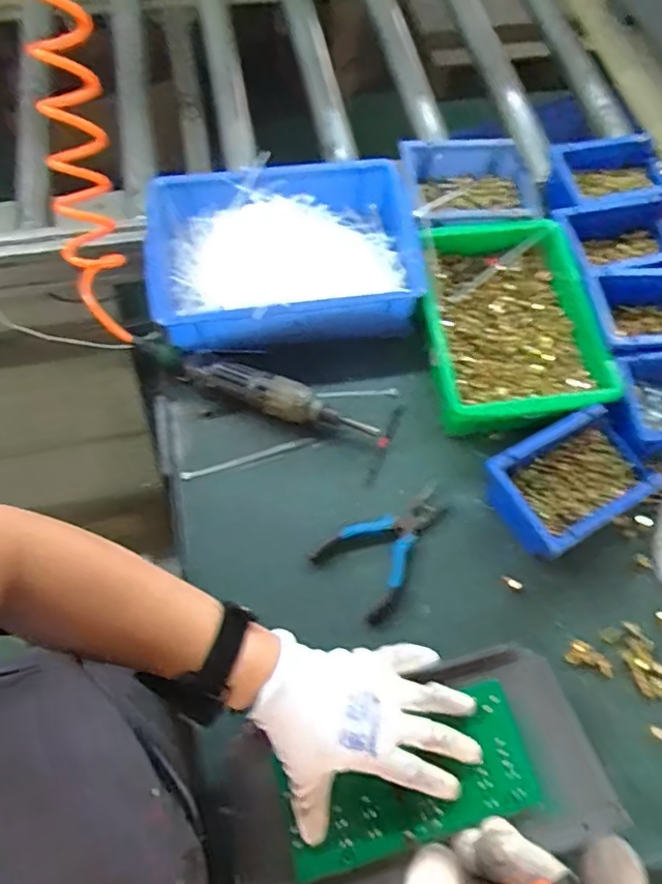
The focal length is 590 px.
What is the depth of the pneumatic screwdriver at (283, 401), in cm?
64.3
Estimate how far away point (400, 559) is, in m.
0.587
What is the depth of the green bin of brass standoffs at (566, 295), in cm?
66.9
